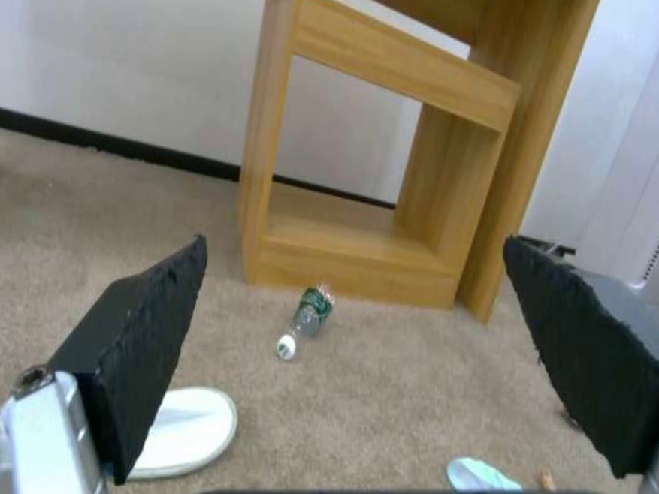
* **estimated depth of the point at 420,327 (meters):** 0.921
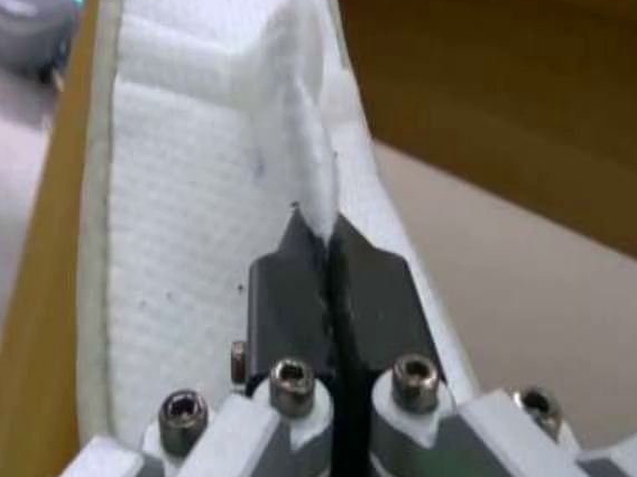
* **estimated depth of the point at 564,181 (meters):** 0.594
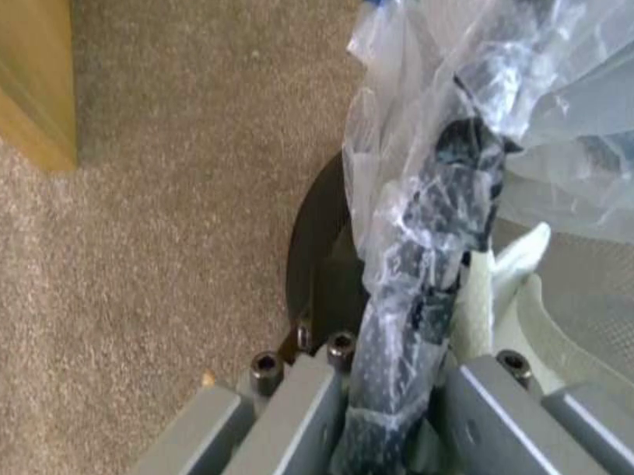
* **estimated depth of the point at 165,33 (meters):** 0.336
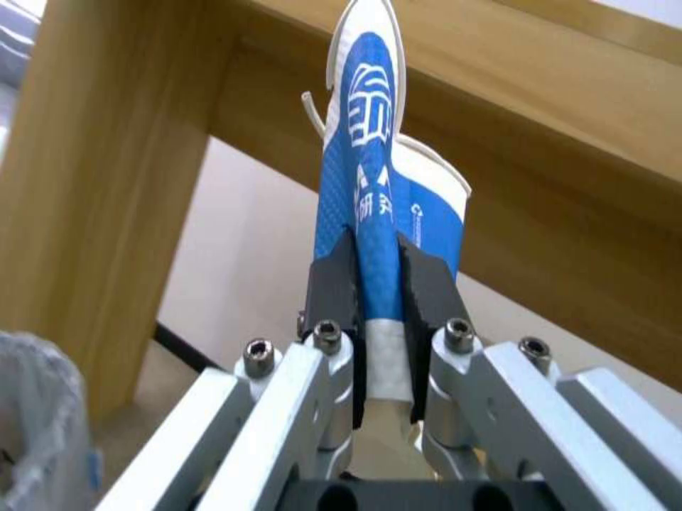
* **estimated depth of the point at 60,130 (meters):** 0.529
